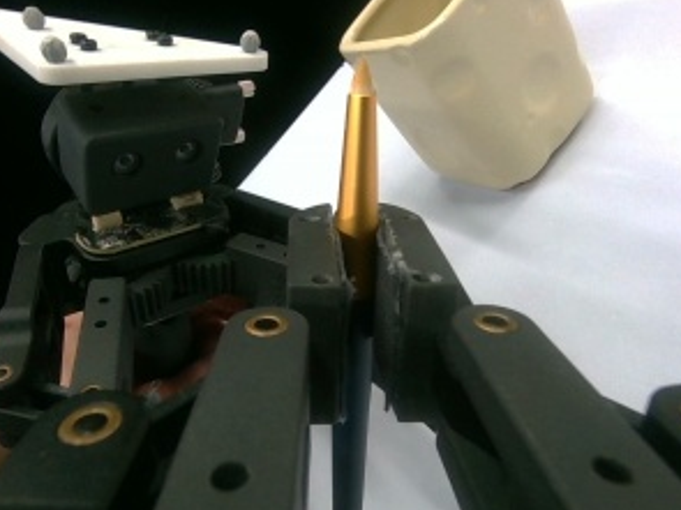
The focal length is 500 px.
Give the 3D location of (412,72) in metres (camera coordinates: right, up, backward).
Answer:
(0.032, 0.083, -0.231)

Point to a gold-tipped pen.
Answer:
[358,160]

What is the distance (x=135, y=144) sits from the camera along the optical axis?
0.134 meters

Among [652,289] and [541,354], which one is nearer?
[541,354]

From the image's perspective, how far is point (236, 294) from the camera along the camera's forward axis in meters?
0.156

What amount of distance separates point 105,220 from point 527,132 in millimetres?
200

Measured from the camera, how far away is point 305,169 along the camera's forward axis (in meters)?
0.440

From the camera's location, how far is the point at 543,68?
9.55 inches

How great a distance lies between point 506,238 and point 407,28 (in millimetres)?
128

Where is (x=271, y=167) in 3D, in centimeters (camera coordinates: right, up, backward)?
(-6.8, 8.5, -48.7)

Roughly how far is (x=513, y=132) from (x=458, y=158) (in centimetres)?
3.4

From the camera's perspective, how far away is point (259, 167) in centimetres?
50.2

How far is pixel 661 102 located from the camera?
10.06 inches

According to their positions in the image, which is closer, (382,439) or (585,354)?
(585,354)

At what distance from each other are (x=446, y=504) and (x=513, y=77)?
0.620ft

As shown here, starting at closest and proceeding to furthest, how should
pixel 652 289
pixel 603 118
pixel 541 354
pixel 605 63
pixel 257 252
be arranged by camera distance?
pixel 541 354, pixel 257 252, pixel 652 289, pixel 603 118, pixel 605 63

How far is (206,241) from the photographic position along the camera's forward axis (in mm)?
156

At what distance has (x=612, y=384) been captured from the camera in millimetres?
193
